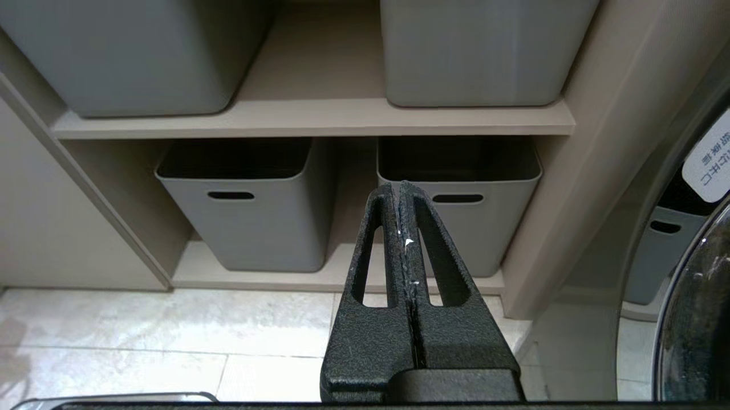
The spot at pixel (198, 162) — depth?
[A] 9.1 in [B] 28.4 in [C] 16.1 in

[B]

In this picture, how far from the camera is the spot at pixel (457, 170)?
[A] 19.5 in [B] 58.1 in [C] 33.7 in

[C]

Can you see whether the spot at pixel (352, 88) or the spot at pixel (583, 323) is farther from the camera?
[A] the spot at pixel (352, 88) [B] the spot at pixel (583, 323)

[A]

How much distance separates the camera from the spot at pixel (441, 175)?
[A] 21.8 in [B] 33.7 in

[B]

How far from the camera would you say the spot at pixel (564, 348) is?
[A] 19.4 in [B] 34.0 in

[A]

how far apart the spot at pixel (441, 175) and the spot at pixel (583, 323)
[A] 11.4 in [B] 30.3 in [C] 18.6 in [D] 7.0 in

[C]

